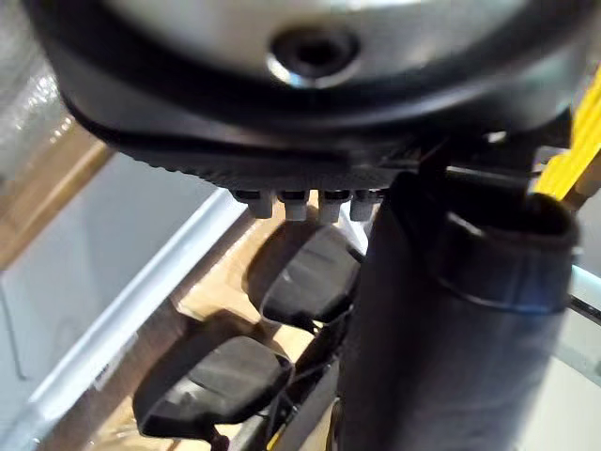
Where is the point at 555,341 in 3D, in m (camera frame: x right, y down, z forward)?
(0.041, 0.017, 0.047)

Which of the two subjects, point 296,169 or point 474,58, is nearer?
point 474,58

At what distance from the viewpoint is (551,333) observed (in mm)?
45

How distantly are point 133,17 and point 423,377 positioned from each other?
0.073 metres

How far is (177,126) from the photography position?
51 mm

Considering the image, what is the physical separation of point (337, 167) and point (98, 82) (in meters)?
0.045

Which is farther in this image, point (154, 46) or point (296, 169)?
point (296, 169)

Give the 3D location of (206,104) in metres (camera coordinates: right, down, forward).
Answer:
(-0.018, -0.023, 0.047)

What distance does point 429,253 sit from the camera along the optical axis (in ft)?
0.151

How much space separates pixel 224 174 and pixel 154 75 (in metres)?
0.028

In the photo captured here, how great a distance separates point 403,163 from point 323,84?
2.4 cm

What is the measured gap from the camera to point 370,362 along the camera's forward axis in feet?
0.196

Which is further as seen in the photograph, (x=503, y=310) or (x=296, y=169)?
(x=296, y=169)

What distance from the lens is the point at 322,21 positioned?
37mm

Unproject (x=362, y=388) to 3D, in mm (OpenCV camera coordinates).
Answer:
(11, 33, 63)

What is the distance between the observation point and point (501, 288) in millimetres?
42

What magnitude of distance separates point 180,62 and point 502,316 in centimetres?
6.2

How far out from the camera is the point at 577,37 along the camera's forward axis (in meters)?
0.037

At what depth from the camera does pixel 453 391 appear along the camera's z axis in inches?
1.93

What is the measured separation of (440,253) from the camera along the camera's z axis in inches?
1.76

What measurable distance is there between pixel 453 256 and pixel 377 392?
0.034m
